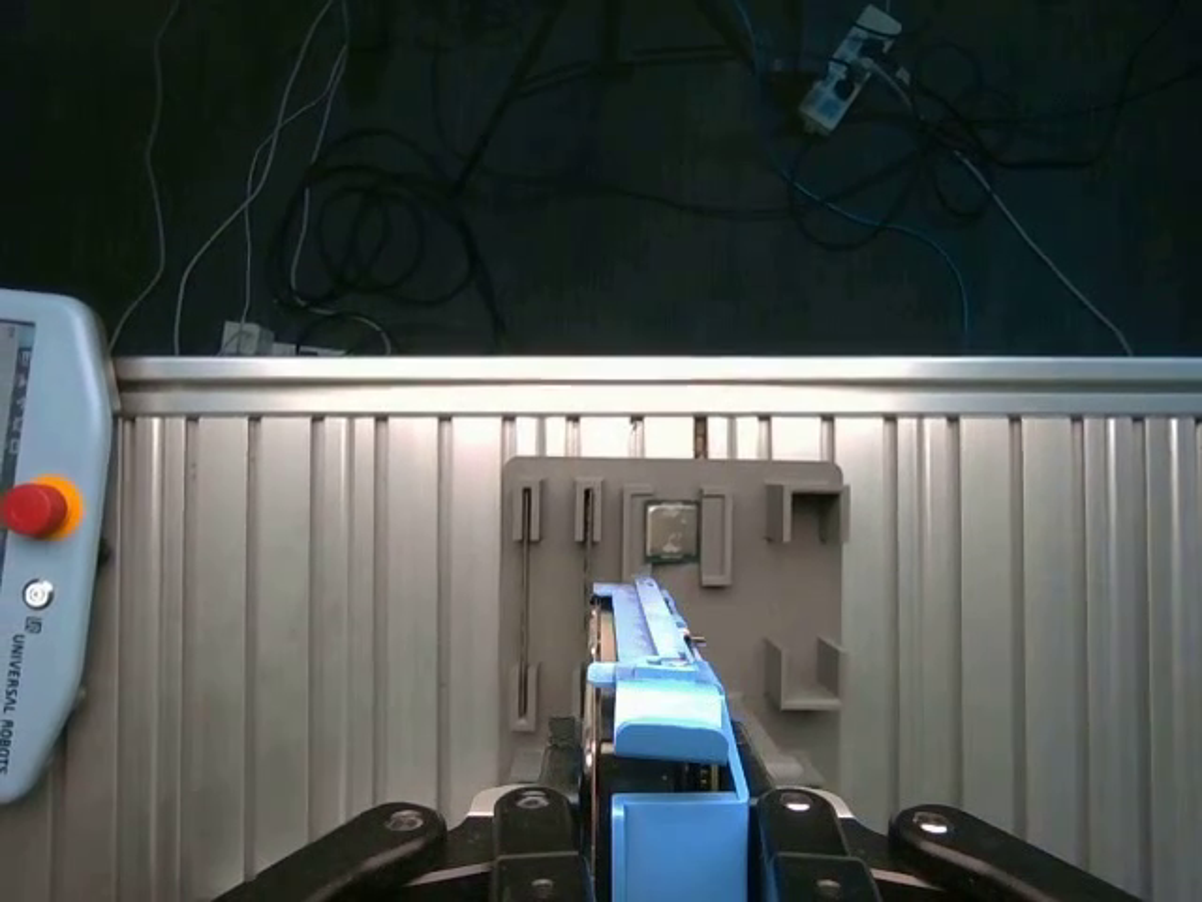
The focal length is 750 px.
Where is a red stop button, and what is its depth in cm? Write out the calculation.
Position in the image: (30, 508)
Edge pixels: (33, 483), (33, 536)
Size in the image = 536 − 483 = 53 px
Real size ≈ 2.9 cm
Depth = focal length × real size ÷ size in the image = 750 × 2.9 ÷ 53 = 41.0 cm
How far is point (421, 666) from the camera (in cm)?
45.8
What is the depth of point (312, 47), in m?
1.29
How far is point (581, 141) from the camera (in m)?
1.28
